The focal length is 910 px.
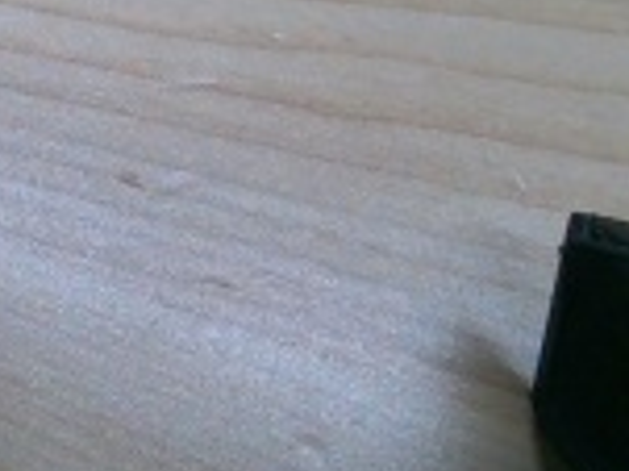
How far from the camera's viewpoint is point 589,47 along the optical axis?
0.442 ft

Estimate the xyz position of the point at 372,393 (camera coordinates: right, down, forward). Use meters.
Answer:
(0.006, 0.018, 0.105)

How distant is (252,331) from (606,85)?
61 mm

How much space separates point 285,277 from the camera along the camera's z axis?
0.359 feet

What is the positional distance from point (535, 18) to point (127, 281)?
69 millimetres

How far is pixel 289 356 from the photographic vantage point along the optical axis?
0.105m

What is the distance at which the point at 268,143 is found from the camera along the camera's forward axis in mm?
117

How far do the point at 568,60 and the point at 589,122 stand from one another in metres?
0.010

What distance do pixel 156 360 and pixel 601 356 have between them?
4.4 cm

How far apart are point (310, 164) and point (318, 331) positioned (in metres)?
0.022

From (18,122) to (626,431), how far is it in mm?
75

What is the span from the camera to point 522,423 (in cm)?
10.8

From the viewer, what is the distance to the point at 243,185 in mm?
114

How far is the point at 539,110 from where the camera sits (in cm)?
12.8

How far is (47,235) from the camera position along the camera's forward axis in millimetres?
105

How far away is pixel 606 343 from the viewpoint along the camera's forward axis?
0.290 feet

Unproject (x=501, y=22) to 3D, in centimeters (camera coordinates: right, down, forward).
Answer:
(2.5, -2.9, 13.4)

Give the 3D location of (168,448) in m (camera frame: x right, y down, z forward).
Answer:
(-0.016, 0.023, 0.097)
